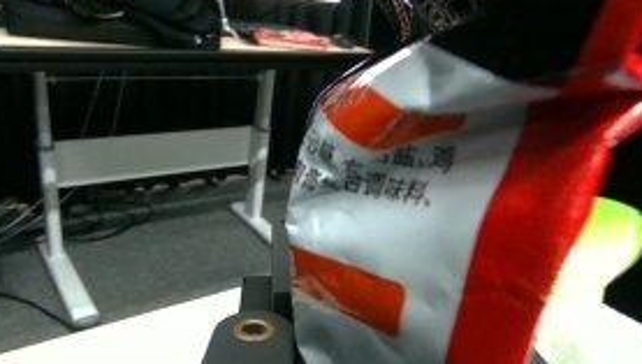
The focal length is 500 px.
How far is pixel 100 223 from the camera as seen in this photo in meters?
1.791

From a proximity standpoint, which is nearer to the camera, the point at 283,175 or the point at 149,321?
the point at 149,321

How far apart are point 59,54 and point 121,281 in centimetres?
84.0

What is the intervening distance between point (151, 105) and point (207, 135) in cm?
21.5

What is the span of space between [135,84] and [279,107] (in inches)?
28.74

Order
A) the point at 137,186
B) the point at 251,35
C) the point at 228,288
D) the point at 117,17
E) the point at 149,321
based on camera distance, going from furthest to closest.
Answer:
1. the point at 137,186
2. the point at 228,288
3. the point at 251,35
4. the point at 117,17
5. the point at 149,321

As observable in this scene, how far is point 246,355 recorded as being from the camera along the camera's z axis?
7.0 centimetres

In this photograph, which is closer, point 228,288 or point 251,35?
point 251,35

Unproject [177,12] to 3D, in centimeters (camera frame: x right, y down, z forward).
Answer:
(-30.5, -35.7, 107.4)

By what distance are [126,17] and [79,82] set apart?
0.545m

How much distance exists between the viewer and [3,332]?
1.236 meters

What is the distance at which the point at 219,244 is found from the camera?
180.9 cm

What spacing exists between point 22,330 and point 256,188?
3.055 ft

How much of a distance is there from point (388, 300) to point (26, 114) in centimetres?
169.4

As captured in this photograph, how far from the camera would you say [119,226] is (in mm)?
1805

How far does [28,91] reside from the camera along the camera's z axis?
54.99 inches

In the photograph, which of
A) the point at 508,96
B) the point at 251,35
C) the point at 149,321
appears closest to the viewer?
the point at 508,96

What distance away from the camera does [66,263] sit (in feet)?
4.908

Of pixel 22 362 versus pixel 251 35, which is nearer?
pixel 22 362

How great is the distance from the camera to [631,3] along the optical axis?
43mm

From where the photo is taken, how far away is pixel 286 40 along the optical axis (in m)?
1.364

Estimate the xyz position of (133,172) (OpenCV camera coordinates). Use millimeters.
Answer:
(-625, -30, 1644)

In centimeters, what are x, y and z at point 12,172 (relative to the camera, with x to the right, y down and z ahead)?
(-97.1, -3.0, 153.0)
